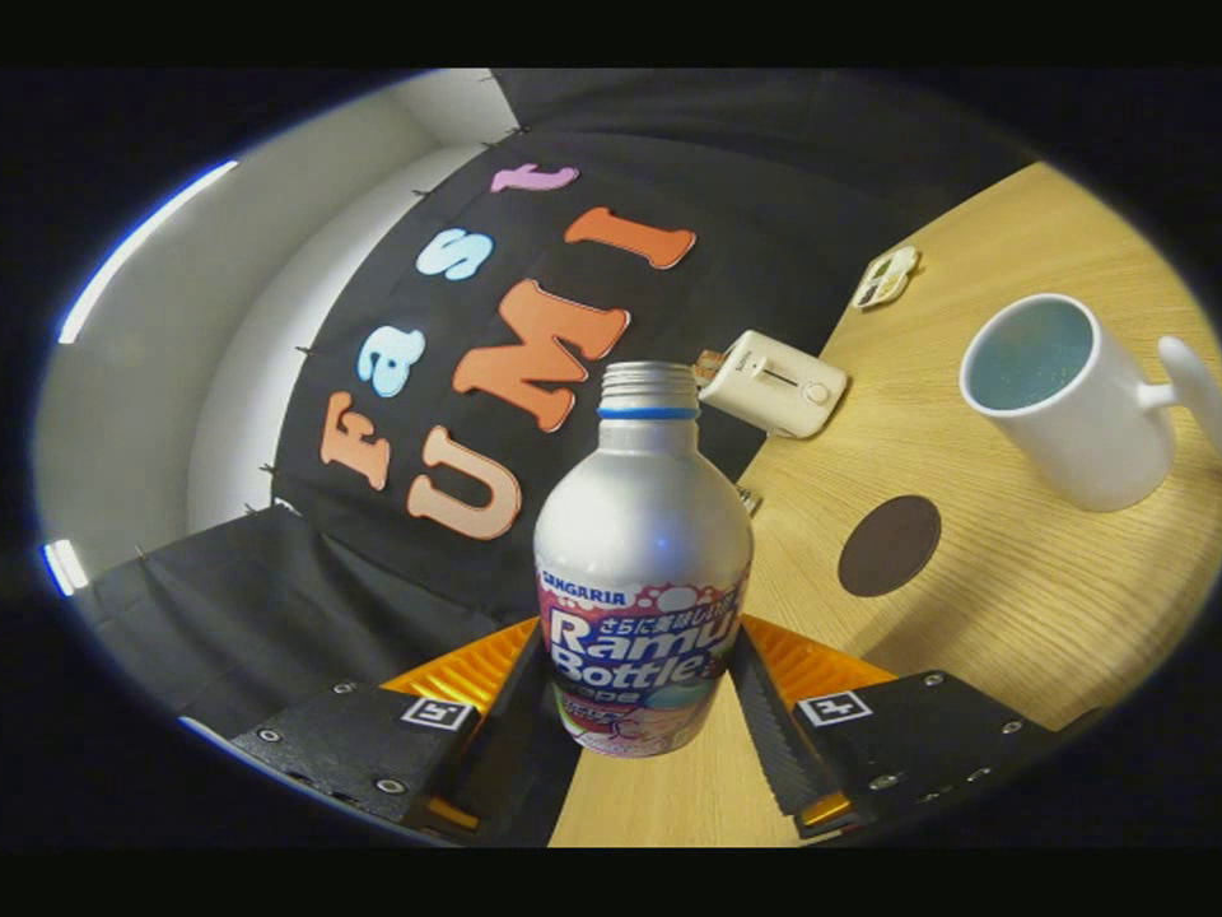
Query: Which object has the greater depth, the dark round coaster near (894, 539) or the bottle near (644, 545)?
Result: the dark round coaster
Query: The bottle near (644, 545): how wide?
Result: 2.4 inches
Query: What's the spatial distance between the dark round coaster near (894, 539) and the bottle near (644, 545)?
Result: 11.7 inches
